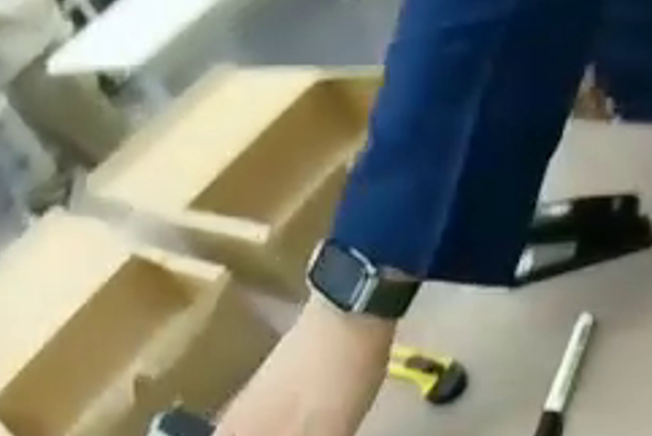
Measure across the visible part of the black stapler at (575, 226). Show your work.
Physical size ≈ 5.1 cm
Opposite edges: (568, 202), (587, 267)
Size in the image = √((587 - 568)² + (267 - 202)²) = 68 px
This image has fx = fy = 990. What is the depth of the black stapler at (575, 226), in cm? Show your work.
Depth = focal length · physical size / size in the image = 990 · 5.1 / 68 = 74.2 cm
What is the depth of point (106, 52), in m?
2.10
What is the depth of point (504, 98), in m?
0.54
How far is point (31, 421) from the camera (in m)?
0.92
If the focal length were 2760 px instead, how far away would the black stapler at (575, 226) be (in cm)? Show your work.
Depth = focal length · physical size / size in the image = 2760 · 5.1 / 68 = 207.0 cm
